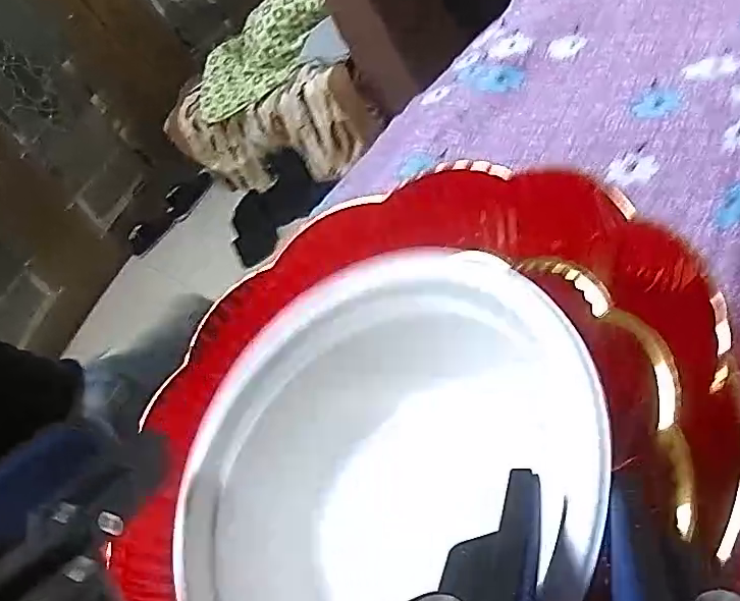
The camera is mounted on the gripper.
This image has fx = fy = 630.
- greater camera distance (the spot at pixel (174, 83), the white plate at (382, 439)): the spot at pixel (174, 83)
- depth to the spot at pixel (234, 175): 8 ft
- the spot at pixel (42, 264) → the white plate at (382, 439) length: 10 ft
